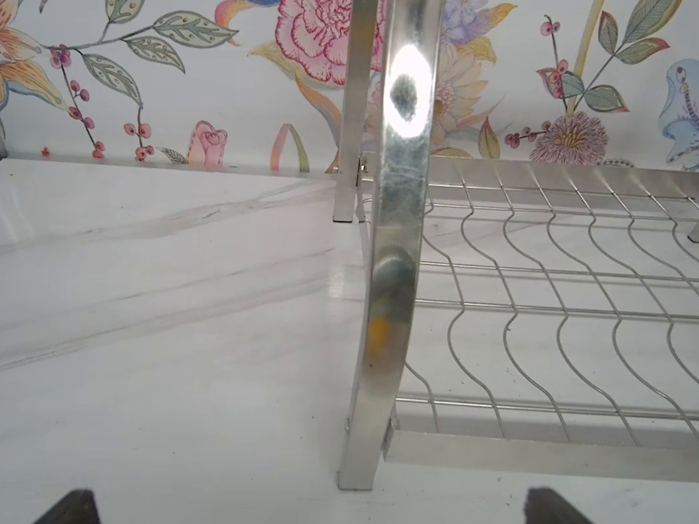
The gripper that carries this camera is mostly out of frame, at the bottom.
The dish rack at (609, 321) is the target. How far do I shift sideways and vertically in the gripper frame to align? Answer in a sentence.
The in-plane displacement from the gripper axis to the dish rack at (609, 321) amounts to 243 mm to the right and 112 mm down.
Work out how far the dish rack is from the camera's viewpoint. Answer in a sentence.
The dish rack has a depth from the camera of 361 mm.
